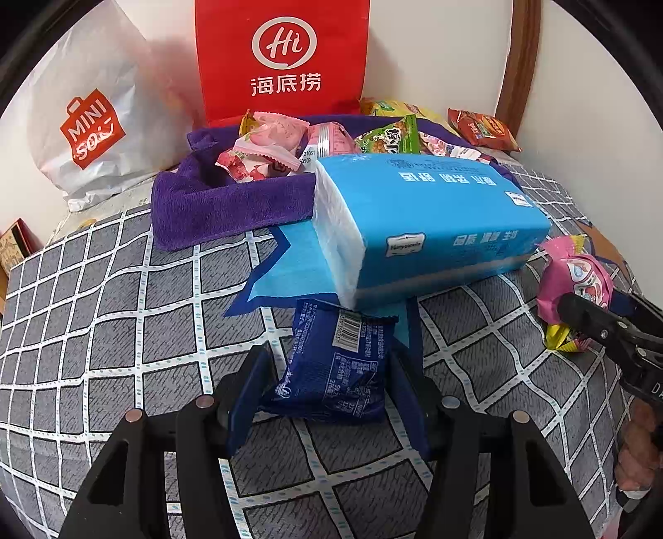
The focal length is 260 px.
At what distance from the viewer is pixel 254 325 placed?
132 mm

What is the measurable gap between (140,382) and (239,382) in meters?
0.07

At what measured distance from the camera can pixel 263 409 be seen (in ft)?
0.33

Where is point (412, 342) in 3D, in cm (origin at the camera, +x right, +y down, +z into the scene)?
(4.6, 2.9, 13.0)

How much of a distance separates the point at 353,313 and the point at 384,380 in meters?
0.04

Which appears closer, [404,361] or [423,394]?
[423,394]

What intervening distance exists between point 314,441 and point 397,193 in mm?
120

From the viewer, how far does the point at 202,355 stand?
120 millimetres

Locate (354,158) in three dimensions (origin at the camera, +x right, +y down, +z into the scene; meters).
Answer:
(0.016, -0.077, 0.138)

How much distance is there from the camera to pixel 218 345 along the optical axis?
0.12m

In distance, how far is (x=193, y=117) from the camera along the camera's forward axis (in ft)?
0.89

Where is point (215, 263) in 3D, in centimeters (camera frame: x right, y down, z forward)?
(-7.5, -1.6, 15.9)

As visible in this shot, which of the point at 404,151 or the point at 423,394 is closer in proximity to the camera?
the point at 423,394

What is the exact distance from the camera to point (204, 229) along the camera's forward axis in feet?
0.54

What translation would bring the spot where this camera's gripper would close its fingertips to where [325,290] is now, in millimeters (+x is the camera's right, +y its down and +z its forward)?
(0, -34, 19)

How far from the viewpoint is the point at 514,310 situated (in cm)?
14.3

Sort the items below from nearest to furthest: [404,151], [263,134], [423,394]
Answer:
[423,394] < [263,134] < [404,151]

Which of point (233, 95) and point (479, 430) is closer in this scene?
point (479, 430)

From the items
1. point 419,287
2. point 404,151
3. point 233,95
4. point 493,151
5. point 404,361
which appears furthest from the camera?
point 493,151

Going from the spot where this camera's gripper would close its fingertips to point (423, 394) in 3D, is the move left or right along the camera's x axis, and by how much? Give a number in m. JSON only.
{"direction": "right", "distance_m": 0.034}

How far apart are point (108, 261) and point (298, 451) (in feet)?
0.68

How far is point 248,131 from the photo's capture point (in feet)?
0.65

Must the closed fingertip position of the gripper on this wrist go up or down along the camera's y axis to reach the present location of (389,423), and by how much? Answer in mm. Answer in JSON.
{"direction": "down", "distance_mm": 27}

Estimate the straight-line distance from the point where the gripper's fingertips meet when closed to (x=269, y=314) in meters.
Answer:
0.04

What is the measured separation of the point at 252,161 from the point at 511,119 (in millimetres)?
690

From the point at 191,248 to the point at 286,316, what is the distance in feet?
0.32

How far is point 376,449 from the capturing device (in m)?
0.09
